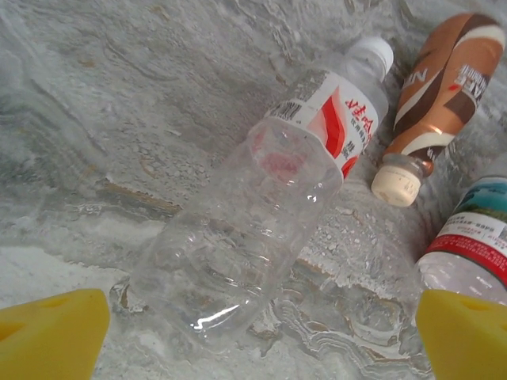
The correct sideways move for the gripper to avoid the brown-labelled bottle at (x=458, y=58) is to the left.
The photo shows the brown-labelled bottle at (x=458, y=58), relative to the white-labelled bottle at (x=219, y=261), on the right.
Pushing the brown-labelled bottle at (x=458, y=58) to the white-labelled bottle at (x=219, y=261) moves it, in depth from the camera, closer
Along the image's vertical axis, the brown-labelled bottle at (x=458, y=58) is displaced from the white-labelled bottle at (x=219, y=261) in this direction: up.
